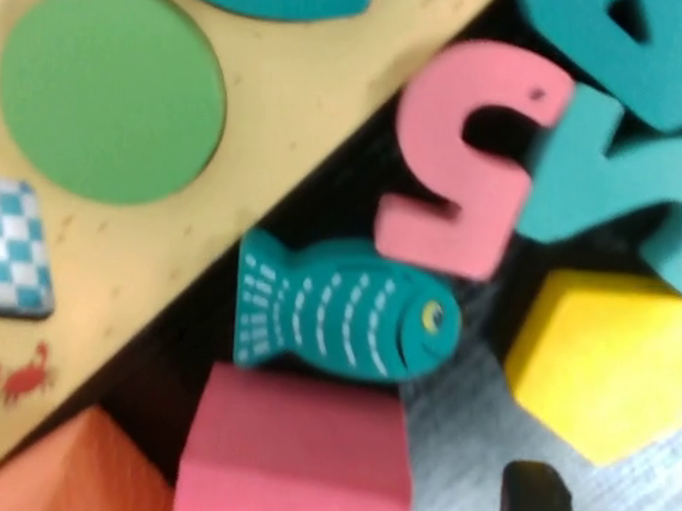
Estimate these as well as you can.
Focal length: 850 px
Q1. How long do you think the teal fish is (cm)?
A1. 4 cm

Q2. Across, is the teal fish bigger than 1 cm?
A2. yes

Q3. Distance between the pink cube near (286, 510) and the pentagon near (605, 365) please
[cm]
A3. 6 cm

